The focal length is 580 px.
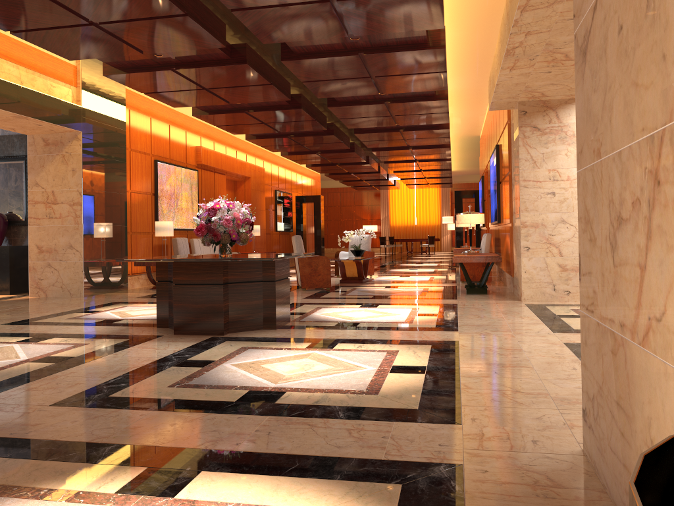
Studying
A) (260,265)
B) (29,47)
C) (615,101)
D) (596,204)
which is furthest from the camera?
(29,47)

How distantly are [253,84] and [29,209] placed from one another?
4.45 meters

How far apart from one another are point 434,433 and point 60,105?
27.9 ft

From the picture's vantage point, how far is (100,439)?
273cm

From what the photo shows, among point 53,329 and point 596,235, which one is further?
point 53,329

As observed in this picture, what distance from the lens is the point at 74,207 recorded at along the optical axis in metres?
9.67

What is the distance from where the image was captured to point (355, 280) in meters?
11.5

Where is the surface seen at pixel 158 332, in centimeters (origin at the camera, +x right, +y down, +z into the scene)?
(-180, 103, 586)

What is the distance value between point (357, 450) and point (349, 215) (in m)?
31.0

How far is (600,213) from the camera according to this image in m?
2.13

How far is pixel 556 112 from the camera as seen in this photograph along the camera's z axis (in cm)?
788

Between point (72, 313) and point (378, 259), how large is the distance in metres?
16.4

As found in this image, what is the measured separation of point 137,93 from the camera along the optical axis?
455 inches

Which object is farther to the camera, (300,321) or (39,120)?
(39,120)

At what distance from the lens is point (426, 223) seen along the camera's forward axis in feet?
107

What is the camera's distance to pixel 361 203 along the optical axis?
3334 centimetres

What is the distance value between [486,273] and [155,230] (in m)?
6.05

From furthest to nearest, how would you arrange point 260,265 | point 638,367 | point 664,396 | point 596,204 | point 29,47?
point 29,47 → point 260,265 → point 596,204 → point 638,367 → point 664,396

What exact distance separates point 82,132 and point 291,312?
5124 millimetres

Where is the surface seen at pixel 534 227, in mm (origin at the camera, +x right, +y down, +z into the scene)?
(2690, -27, 7931)

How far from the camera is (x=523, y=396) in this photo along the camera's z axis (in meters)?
3.34

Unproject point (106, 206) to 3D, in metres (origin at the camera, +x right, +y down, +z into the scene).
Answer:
(-4.07, -0.41, 10.29)

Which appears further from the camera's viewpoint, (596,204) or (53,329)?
(53,329)
